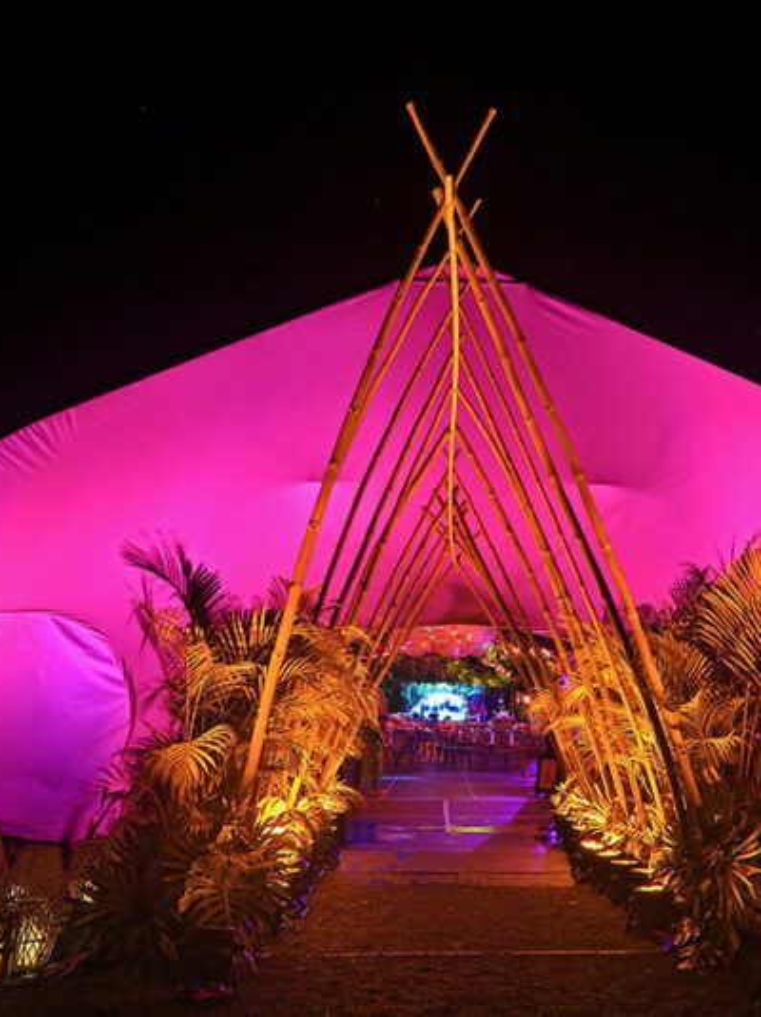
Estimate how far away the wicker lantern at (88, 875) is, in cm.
407.4
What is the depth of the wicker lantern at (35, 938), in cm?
351.4
